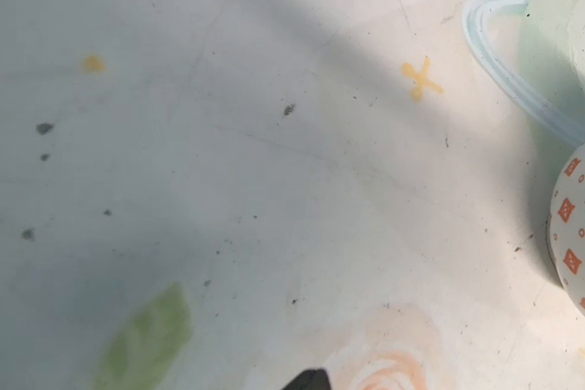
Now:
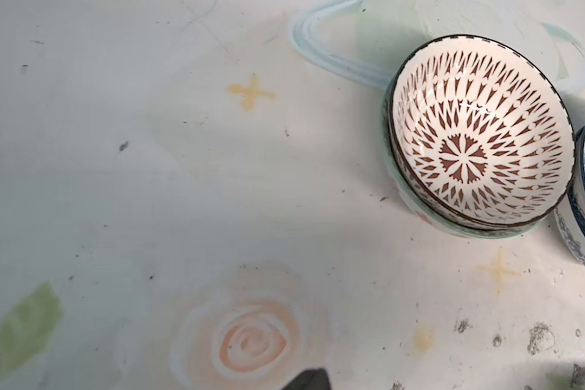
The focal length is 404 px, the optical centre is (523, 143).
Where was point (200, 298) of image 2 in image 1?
[340, 340]
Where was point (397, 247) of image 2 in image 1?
[521, 311]
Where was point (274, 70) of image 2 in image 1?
[445, 58]
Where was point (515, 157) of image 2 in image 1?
out of view
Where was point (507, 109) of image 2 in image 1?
out of view
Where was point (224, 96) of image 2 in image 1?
[398, 75]
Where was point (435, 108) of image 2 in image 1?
out of view
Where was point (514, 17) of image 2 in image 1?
out of view
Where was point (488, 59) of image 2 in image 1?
out of view
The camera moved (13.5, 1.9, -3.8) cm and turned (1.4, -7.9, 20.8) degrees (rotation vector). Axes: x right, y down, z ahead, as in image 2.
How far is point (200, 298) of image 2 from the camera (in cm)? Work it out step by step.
Match in image 1: (340, 340)
Lens distortion: small, but non-square pixels can throw off triangulation
Depth by eye ≈ 19.1 cm
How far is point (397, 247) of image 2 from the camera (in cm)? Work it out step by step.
Match in image 1: (521, 311)
Lens distortion: small, but non-square pixels can throw off triangulation
Depth by eye ≈ 24.6 cm
